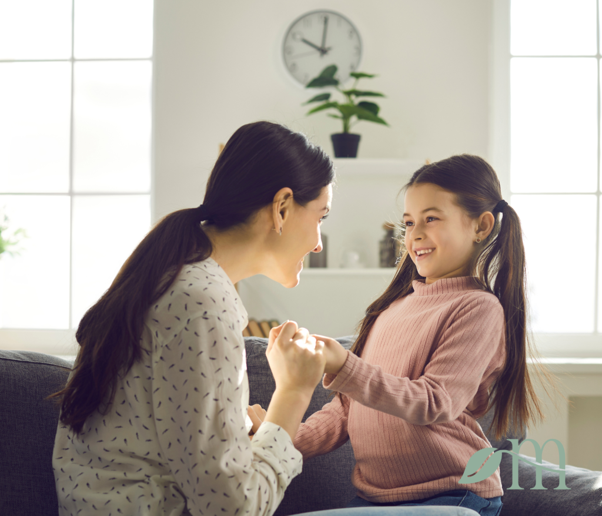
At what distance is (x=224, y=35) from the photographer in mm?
2869

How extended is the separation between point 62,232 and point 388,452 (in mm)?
2676

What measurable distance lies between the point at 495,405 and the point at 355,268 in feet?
5.45

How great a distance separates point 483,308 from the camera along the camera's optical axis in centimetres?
103

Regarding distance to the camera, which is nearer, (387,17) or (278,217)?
(278,217)

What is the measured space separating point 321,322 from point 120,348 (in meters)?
2.16

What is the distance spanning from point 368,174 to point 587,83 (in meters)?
1.38

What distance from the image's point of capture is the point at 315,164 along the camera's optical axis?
0.99 meters

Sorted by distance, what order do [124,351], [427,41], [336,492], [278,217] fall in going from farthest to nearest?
[427,41], [336,492], [278,217], [124,351]

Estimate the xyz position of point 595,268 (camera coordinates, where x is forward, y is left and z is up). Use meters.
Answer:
(2.88, -1.69, -0.06)

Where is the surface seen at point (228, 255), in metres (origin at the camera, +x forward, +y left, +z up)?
(0.98, 0.14, 0.01)

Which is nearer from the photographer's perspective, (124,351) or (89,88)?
(124,351)

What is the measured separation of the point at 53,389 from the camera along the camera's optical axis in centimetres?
118

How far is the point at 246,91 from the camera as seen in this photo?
288 cm

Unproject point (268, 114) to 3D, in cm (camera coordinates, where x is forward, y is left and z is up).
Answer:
(288, 18, 82)

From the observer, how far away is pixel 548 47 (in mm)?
2902

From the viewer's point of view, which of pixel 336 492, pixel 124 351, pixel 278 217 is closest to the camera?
pixel 124 351

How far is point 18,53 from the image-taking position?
3.08 metres

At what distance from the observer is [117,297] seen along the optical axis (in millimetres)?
798

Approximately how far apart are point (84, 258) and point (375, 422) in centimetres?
249

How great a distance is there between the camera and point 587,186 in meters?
2.89

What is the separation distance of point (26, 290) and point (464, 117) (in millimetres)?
2816

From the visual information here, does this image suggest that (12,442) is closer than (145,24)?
Yes
